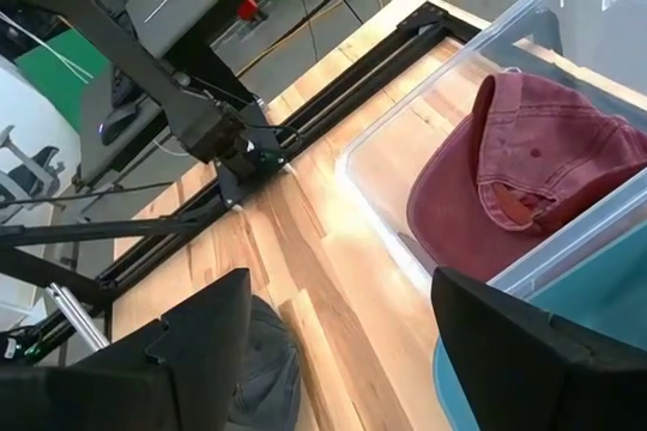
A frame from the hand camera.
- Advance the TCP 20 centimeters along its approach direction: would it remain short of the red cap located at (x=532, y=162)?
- Yes
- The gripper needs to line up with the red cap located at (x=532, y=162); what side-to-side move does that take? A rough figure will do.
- 8 inches right
